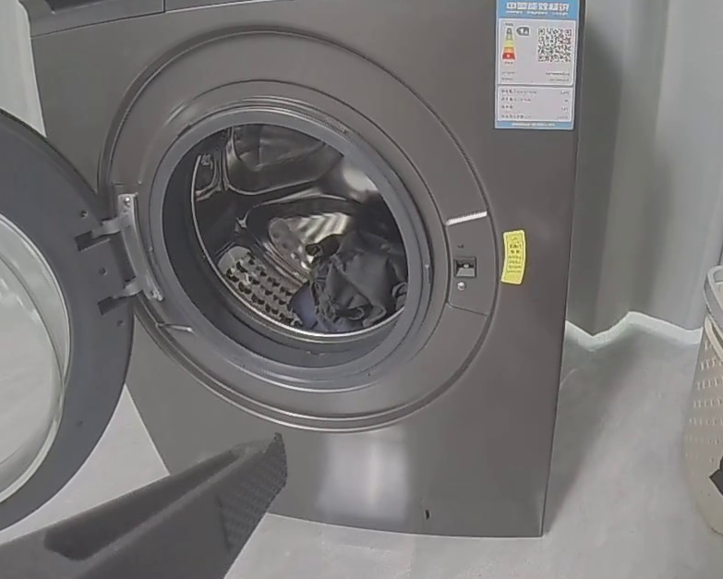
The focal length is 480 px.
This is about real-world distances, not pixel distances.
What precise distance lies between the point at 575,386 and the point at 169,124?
33.50 inches

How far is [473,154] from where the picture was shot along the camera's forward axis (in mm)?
386

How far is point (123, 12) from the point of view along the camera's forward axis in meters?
0.41

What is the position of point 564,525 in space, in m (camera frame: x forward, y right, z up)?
(0.661, 0.284, -0.372)

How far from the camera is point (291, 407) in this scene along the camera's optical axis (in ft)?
2.02

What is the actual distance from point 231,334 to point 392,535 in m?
0.39

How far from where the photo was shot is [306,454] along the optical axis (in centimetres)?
65.1

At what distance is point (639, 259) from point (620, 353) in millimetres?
222

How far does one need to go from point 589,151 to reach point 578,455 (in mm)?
579

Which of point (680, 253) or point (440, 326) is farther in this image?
point (680, 253)

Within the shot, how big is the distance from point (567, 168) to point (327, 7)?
244 mm

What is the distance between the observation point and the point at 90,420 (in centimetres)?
55.7

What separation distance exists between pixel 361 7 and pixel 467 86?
10.9 centimetres

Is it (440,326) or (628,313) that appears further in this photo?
(628,313)

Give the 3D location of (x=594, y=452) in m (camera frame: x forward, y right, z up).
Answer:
(0.764, 0.388, -0.300)

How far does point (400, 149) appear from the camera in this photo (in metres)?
0.41

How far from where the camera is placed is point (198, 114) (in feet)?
1.49

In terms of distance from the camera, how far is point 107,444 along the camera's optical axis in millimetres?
936

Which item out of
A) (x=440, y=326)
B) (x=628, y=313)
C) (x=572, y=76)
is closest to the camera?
(x=572, y=76)

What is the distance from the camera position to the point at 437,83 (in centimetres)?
36.4

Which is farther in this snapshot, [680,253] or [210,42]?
[680,253]

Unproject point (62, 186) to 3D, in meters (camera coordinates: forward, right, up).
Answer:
(0.467, -0.310, 0.091)

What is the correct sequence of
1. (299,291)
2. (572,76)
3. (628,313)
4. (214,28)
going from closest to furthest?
1. (572,76)
2. (214,28)
3. (299,291)
4. (628,313)
